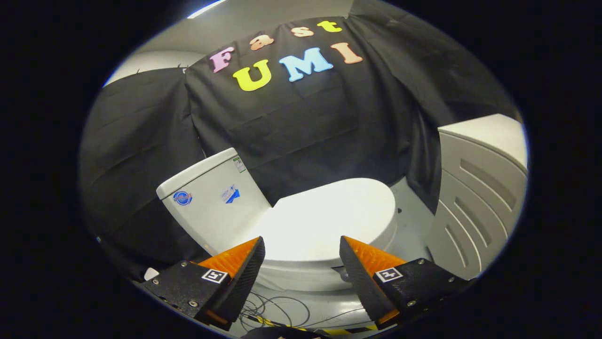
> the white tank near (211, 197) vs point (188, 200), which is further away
white tank near (211, 197)
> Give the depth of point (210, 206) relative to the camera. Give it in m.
0.377
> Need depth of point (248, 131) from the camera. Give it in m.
1.078
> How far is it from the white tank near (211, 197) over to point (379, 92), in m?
1.278
